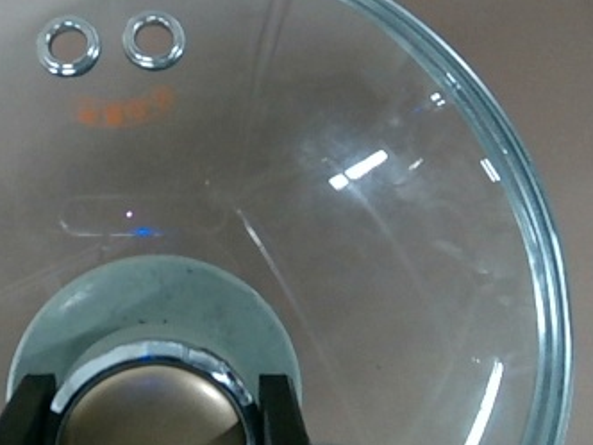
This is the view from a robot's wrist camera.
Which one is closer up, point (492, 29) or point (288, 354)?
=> point (288, 354)
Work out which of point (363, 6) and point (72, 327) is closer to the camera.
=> point (72, 327)
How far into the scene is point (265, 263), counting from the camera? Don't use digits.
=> twenty-two centimetres
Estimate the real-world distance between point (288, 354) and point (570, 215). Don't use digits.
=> thirty-five centimetres
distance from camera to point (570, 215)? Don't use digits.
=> forty-six centimetres
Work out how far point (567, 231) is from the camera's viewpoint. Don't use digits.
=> forty-seven centimetres
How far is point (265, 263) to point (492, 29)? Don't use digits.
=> twenty-five centimetres
